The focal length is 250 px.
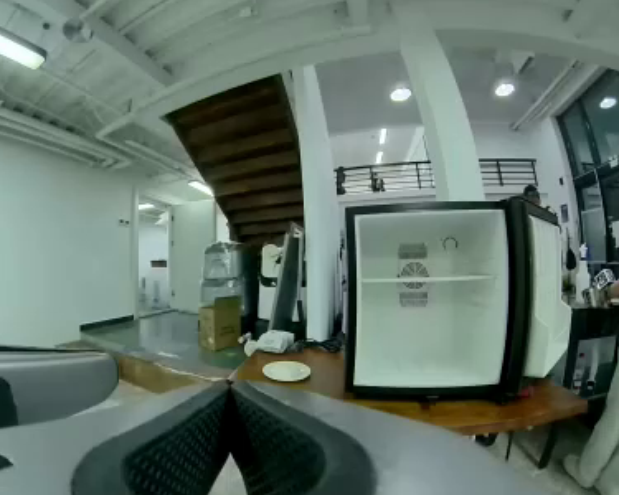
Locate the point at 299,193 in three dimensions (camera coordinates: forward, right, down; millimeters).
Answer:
(3952, -136, -841)

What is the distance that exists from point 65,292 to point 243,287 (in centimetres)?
277.1

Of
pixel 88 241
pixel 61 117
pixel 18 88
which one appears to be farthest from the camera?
pixel 88 241

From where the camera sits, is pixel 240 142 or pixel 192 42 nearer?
pixel 192 42

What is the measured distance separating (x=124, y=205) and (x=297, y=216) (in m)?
3.195

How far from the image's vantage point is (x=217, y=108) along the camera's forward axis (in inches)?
106.56

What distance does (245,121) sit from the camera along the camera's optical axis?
9.637ft

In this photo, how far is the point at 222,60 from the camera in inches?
80.29

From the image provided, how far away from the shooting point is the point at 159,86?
6.716 ft

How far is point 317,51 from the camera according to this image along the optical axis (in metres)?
2.048

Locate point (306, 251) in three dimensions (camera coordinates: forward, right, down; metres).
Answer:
(2.106, -0.025, 0.034)

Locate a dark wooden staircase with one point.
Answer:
(241, 154)

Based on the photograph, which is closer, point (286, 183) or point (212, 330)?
point (212, 330)

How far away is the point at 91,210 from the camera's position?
2.997m

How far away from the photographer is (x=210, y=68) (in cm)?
206.4

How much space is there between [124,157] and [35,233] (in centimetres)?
180.4

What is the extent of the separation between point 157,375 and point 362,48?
3777mm

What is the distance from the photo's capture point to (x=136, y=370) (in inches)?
83.15
